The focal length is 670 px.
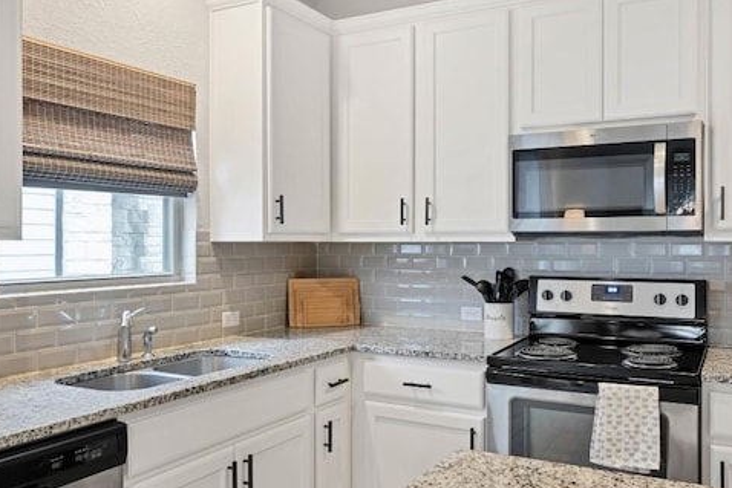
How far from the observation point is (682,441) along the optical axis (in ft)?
7.23

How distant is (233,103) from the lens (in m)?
3.00

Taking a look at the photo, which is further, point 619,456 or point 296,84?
point 296,84

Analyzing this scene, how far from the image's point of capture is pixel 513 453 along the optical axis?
252cm

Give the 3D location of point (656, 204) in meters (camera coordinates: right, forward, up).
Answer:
(1.11, 2.48, 0.15)

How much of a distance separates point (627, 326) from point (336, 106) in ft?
5.62

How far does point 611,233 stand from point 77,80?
209 centimetres

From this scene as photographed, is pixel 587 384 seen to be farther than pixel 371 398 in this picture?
No

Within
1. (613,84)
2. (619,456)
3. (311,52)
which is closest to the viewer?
(619,456)

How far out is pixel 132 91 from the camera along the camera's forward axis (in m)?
2.69

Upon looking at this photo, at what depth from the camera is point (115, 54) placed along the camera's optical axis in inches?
104

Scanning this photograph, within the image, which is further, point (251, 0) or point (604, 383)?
point (251, 0)

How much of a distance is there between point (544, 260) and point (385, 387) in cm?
97

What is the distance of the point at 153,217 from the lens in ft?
9.65

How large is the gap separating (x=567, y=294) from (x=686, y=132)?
89 cm

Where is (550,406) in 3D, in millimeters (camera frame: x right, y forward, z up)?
(688, 2442, -605)

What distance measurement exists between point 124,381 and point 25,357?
333mm

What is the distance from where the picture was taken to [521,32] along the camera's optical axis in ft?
9.32

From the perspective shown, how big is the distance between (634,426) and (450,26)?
6.11 feet

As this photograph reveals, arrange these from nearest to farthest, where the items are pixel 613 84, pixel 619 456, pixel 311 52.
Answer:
pixel 619 456 → pixel 613 84 → pixel 311 52

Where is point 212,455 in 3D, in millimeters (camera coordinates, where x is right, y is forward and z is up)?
(-496, 2193, -685)

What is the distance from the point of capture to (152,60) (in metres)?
2.80

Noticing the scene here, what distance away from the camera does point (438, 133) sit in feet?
9.95
